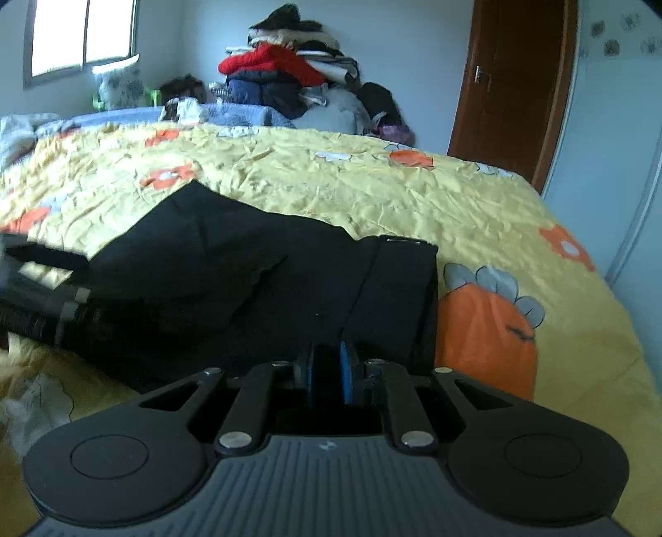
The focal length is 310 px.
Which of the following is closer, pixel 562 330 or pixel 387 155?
pixel 562 330

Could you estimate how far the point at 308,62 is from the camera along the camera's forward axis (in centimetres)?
172.5

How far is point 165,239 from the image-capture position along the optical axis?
0.775 feet

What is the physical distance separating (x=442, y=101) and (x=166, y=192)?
2.359 metres

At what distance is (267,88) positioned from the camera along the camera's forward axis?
5.300ft

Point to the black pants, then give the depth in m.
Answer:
[232,268], 0.214 m

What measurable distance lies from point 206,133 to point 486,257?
67.8 cm

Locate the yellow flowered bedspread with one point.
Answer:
[372,194]

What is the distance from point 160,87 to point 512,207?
3.087m

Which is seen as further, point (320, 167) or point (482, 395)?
point (320, 167)

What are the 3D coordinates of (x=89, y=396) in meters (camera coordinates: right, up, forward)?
(-0.145, -0.071, 0.136)

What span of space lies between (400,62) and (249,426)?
2.595m

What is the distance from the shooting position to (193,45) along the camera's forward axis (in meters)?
2.161

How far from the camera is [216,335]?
0.562 ft

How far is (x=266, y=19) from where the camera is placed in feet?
5.209

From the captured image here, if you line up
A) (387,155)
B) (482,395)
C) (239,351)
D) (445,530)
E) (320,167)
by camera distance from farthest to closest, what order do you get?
(387,155)
(320,167)
(239,351)
(482,395)
(445,530)

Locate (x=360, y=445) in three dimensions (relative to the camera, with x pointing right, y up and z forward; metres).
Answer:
(0.006, -0.033, 0.055)

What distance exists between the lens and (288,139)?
0.610 meters

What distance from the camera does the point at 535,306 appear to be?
0.235 meters
